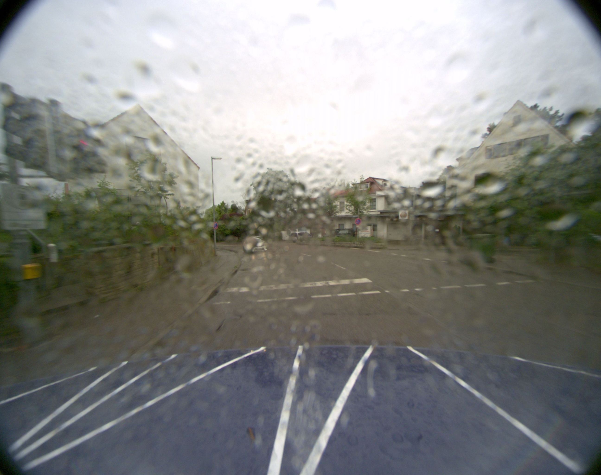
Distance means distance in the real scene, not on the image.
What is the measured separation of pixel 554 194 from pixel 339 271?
18707mm

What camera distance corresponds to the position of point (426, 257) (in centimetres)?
1355

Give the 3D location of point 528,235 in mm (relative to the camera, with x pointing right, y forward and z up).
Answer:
(17695, 16490, 364)

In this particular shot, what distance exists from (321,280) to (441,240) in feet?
69.8

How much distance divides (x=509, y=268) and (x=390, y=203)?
22365mm

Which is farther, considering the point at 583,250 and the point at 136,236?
the point at 136,236

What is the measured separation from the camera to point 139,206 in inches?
729

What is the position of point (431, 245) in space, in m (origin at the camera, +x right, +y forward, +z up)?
(14.88, 24.26, -0.59)

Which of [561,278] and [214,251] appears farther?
[214,251]

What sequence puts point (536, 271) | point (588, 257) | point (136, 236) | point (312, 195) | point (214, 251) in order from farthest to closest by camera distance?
1. point (312, 195)
2. point (214, 251)
3. point (136, 236)
4. point (536, 271)
5. point (588, 257)

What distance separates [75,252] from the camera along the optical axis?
573 cm

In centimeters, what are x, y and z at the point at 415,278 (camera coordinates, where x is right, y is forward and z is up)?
(415, 768, -141)

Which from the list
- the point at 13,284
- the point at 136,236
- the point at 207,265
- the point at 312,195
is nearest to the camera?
the point at 13,284

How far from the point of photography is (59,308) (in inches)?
175

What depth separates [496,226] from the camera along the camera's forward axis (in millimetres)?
20241

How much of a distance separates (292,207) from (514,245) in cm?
3976

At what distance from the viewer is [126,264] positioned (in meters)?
5.42

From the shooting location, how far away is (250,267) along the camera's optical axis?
12.3m

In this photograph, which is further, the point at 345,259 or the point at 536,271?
the point at 345,259

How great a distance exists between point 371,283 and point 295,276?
295 cm

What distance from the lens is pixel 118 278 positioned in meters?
5.11

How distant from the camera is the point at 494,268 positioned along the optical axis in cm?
776

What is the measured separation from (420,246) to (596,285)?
19341mm
